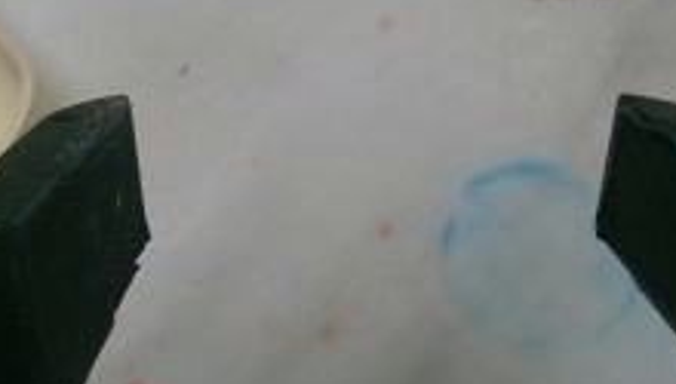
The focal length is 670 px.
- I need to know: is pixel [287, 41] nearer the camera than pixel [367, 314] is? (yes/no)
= no
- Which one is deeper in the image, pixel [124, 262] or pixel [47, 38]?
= pixel [47, 38]
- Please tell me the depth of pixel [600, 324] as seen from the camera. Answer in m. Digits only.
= 0.147
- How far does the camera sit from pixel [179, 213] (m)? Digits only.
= 0.176
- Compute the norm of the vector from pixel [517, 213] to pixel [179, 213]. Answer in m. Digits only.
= 0.086
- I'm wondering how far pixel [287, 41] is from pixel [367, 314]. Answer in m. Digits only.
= 0.093
